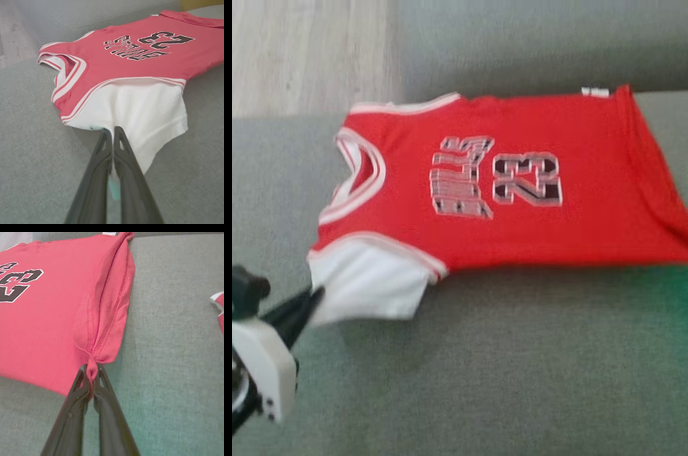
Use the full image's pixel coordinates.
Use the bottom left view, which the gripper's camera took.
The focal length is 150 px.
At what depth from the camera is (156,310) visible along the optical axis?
0.192 m

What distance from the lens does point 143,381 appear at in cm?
15.5

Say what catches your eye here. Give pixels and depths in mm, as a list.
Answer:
- red jersey (14, 325): 177 mm

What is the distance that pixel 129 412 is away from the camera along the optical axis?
5.64 inches

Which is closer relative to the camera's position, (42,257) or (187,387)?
(187,387)

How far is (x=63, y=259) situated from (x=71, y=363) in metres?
0.194

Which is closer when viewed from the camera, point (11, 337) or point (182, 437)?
point (182, 437)

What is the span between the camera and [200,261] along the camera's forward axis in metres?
0.232

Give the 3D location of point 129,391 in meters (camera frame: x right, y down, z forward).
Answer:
(0.017, 0.046, 0.151)

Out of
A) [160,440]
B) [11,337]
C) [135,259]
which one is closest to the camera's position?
[160,440]

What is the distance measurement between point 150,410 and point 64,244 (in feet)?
1.030

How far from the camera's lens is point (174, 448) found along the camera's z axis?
13.1 cm

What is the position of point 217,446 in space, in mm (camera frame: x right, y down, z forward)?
(88, 85, 130)

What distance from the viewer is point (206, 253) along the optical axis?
242mm

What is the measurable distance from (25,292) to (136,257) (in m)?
0.173

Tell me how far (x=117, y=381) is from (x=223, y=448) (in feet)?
0.339

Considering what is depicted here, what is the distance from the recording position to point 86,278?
215mm

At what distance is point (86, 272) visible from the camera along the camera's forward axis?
0.223 meters
